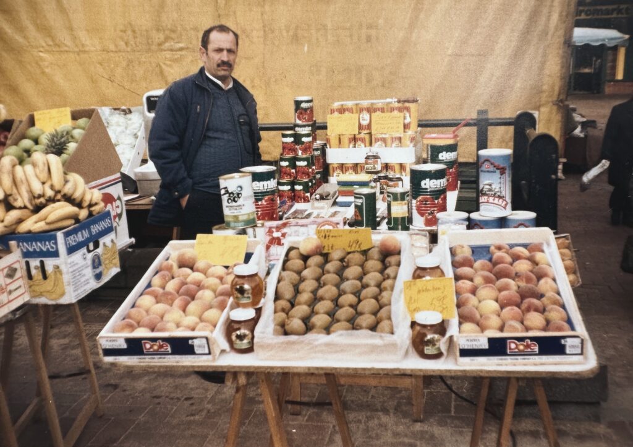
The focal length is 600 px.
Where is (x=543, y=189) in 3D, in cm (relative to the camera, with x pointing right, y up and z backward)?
(132, 20, -350)

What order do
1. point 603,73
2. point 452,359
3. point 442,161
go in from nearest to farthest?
point 452,359
point 442,161
point 603,73

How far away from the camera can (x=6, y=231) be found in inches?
110

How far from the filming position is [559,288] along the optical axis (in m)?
2.31

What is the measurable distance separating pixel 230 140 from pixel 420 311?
250 cm

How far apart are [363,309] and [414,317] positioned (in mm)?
203

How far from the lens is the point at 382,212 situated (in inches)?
138

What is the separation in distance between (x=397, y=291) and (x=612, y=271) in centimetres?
461

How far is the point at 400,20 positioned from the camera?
247 inches

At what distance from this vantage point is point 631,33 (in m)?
22.0

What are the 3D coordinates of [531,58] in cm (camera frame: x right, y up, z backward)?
(223, 171, -622)

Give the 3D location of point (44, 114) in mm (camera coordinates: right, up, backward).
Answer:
(-1693, 678, -3732)

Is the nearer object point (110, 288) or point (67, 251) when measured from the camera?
point (67, 251)

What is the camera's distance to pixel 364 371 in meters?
2.06

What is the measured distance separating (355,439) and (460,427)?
62cm

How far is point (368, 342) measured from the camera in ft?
6.72

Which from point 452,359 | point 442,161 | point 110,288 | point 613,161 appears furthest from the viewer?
point 613,161

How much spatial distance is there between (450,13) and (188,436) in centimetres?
481

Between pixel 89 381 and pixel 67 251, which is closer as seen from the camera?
pixel 67 251

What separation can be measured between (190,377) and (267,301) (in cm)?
226

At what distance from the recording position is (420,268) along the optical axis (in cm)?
226

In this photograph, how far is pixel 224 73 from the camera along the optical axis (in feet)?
13.6

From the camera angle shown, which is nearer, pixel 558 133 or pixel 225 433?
pixel 225 433
